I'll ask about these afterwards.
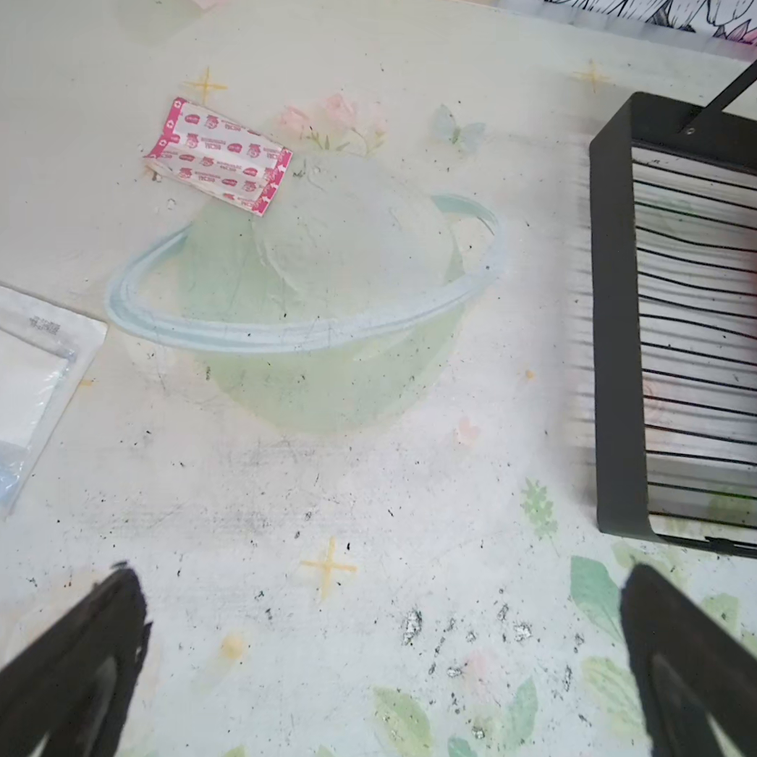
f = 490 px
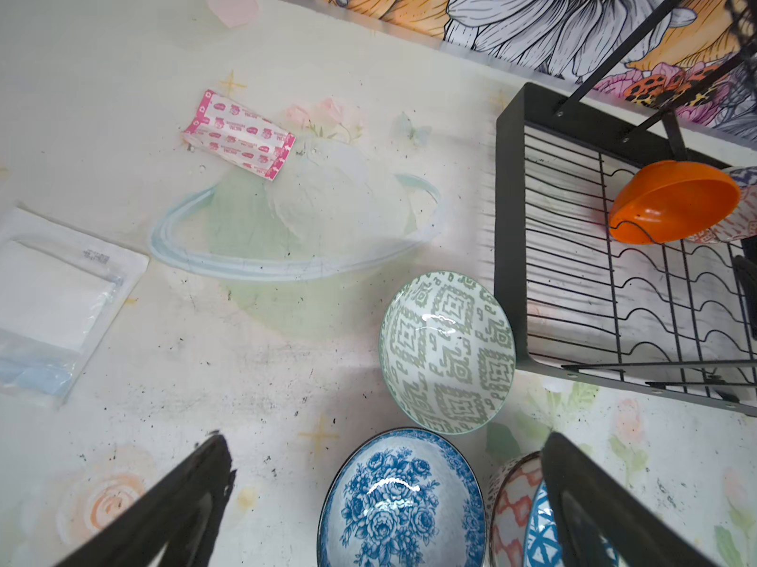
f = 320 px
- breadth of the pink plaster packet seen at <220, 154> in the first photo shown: 5.5 cm
